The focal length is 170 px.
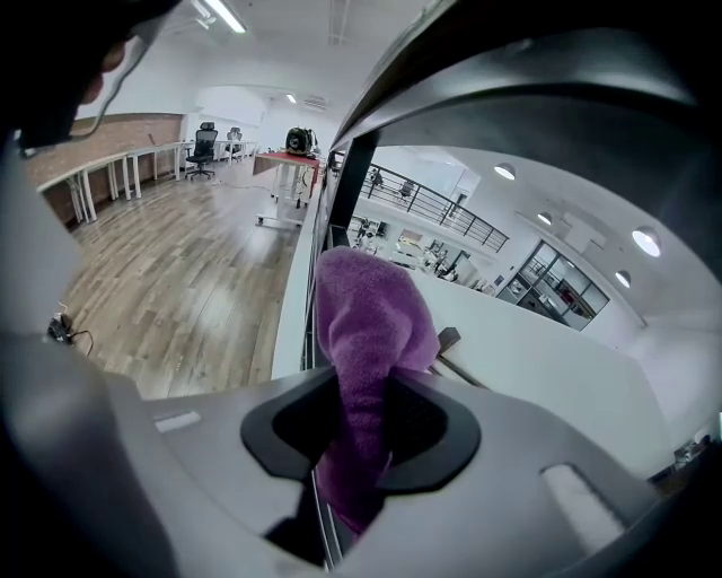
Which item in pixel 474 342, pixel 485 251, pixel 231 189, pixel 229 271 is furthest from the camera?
pixel 485 251

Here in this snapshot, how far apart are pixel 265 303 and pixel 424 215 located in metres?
5.126

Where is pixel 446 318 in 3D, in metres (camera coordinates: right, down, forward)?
(0.920, 0.389, 1.781)

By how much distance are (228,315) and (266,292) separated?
0.977 feet

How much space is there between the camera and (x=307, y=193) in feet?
5.555

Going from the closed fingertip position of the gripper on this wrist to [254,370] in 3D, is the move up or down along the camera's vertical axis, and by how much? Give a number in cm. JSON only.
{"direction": "down", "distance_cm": 36.8}

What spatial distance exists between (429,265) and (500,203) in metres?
3.634

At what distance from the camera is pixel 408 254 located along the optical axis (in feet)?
21.448

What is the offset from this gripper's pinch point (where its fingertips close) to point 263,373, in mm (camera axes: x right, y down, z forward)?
(-483, 379, 596)

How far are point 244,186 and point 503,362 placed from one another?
14.671ft

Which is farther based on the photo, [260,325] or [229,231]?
[229,231]

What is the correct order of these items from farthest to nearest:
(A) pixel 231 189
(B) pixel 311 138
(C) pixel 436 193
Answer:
(C) pixel 436 193, (A) pixel 231 189, (B) pixel 311 138

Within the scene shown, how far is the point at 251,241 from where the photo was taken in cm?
145.6

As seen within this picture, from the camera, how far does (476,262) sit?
724.2cm

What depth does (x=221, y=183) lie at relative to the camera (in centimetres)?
244.7

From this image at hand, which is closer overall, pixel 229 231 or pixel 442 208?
pixel 229 231

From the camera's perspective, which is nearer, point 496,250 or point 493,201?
point 493,201

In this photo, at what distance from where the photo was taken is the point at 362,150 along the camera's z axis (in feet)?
0.716

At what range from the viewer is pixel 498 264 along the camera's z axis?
20.673ft

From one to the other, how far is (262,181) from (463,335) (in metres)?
4.659

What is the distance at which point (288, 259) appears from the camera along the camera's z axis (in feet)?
4.698

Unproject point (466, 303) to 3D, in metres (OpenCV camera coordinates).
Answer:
(1.046, 0.192, 1.582)

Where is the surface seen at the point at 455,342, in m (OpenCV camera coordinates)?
(0.942, 0.604, 1.588)

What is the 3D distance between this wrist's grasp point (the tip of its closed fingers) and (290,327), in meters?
0.857

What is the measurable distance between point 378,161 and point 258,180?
19.159 feet

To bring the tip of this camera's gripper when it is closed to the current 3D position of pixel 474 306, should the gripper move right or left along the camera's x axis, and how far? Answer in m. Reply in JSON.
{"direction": "right", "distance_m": 1.085}

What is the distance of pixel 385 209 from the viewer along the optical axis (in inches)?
169.68
